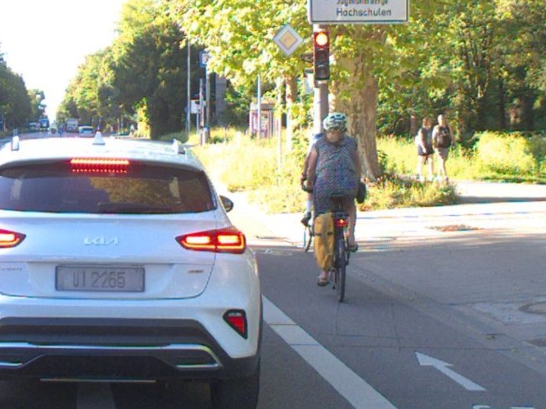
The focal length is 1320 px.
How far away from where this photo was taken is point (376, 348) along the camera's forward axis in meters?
10.0

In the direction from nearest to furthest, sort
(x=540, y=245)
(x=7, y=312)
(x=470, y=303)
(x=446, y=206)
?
(x=7, y=312) → (x=470, y=303) → (x=540, y=245) → (x=446, y=206)

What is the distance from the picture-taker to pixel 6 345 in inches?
259

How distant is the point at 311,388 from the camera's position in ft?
27.6

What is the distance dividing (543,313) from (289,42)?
12107mm

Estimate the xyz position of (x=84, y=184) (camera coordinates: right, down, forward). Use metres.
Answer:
(-0.98, -0.10, 6.82)

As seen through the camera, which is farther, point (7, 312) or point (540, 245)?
point (540, 245)

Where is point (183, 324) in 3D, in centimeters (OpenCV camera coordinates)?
(-45, 58, 674)

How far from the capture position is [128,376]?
263 inches

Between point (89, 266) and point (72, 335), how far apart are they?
346 mm

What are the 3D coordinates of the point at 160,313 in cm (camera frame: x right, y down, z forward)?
(-57, 53, 670)

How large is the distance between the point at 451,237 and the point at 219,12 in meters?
8.99

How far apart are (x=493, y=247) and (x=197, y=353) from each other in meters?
10.7

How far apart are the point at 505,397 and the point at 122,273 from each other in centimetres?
279

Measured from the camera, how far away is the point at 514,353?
32.8 ft

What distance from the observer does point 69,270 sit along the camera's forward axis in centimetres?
663

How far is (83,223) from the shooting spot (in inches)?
263

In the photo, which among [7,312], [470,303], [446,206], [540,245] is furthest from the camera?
[446,206]

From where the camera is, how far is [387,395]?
8.16 m

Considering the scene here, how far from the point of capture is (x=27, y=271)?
6.64 metres

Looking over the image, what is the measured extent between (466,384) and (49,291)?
3116 mm

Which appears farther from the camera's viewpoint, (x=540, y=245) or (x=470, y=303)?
(x=540, y=245)

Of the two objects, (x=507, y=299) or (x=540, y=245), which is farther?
(x=540, y=245)
